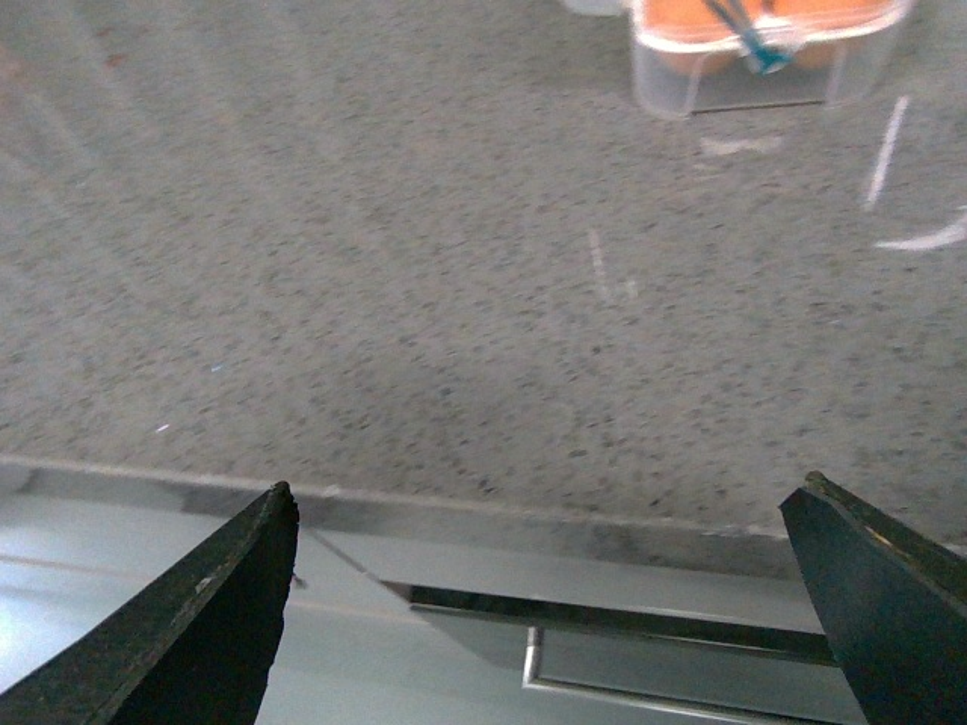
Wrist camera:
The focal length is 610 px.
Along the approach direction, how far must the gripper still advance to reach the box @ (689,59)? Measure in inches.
About 7.0 in along the axis.

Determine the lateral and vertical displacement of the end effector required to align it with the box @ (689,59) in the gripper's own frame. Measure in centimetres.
Go 7.0 cm right and 5.8 cm up.

